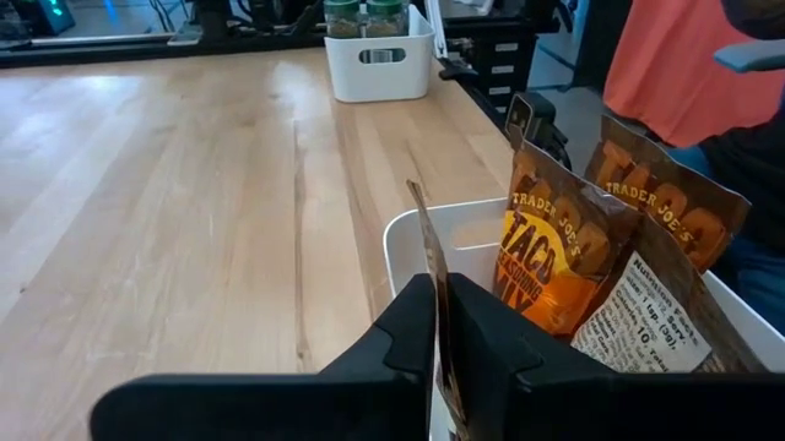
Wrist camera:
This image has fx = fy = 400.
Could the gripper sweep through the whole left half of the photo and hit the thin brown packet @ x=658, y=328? No.
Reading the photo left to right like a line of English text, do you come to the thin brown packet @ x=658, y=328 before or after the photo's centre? After.
